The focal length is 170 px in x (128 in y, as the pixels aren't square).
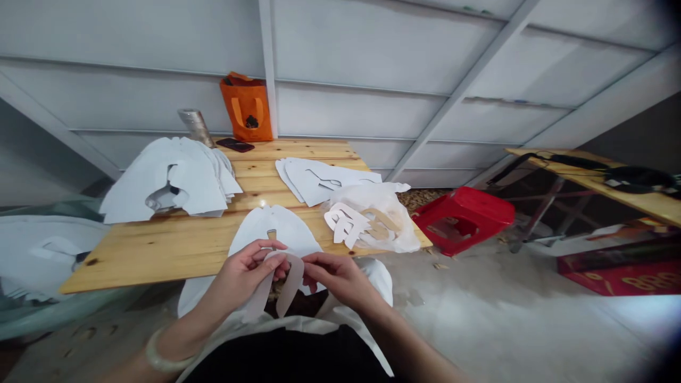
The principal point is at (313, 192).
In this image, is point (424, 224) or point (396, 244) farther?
point (424, 224)

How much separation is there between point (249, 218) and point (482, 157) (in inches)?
73.31

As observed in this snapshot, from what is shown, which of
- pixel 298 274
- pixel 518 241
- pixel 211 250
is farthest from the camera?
pixel 518 241

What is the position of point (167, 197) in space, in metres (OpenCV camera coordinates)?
(-0.361, 0.016, 0.417)

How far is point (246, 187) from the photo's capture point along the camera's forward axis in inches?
22.06

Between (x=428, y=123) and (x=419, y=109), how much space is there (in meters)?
0.120

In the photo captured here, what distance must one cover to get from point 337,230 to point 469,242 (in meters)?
1.221

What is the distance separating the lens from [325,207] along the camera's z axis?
1.640 ft

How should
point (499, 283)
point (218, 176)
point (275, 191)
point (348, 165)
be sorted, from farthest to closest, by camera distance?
point (499, 283) > point (348, 165) > point (275, 191) > point (218, 176)

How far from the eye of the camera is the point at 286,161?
67.6 centimetres

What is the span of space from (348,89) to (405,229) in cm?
86.5

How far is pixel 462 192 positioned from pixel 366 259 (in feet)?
3.028

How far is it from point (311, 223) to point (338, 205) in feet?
0.332

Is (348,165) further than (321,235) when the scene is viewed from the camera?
Yes

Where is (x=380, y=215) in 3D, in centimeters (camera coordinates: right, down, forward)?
(19.3, 8.8, 48.1)

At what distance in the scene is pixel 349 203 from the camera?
1.595 feet

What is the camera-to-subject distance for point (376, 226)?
46.0 cm

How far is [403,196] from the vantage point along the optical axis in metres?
1.565

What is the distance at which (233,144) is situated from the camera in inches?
29.72

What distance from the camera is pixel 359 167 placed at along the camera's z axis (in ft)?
2.341

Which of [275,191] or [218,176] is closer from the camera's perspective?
[218,176]

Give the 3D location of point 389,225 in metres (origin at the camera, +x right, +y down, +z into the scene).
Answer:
(0.208, 0.118, 0.456)

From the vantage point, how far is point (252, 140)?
0.789 metres
